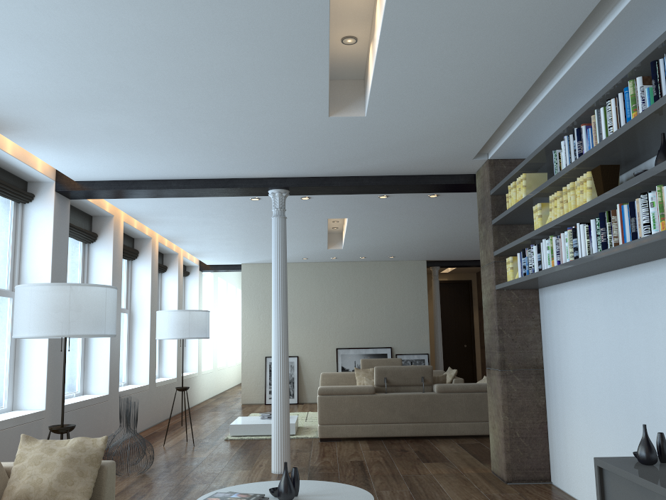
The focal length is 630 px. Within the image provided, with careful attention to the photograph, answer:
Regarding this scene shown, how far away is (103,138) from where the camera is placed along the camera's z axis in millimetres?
5203

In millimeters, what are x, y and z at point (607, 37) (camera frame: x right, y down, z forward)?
(1580, -1220, 3641)

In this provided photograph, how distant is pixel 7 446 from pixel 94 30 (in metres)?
3.87

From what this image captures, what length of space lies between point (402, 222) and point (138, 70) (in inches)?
229

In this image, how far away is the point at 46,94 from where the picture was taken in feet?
14.0

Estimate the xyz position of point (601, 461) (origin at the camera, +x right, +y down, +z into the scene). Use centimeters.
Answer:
(151, 119, 355)

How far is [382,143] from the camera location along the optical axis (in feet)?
18.1

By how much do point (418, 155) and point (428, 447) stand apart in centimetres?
371

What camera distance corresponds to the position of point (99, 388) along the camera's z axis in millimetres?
8031

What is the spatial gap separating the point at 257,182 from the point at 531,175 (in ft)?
9.23

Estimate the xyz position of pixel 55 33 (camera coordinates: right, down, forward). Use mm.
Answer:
(-1526, -1187, 3446)

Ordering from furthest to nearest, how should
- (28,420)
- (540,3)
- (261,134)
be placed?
1. (28,420)
2. (261,134)
3. (540,3)

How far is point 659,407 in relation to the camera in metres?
3.78

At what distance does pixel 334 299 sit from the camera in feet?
44.6

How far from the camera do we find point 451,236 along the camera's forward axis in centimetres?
1065

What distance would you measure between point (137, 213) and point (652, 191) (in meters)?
6.53

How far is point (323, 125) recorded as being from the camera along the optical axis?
16.4ft

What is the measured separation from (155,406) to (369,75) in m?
7.63

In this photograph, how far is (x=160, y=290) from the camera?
11856 mm

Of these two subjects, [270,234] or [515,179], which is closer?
[515,179]

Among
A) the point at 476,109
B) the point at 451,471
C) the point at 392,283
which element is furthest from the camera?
the point at 392,283

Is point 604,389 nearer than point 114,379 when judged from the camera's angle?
Yes

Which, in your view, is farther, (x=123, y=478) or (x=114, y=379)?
(x=114, y=379)
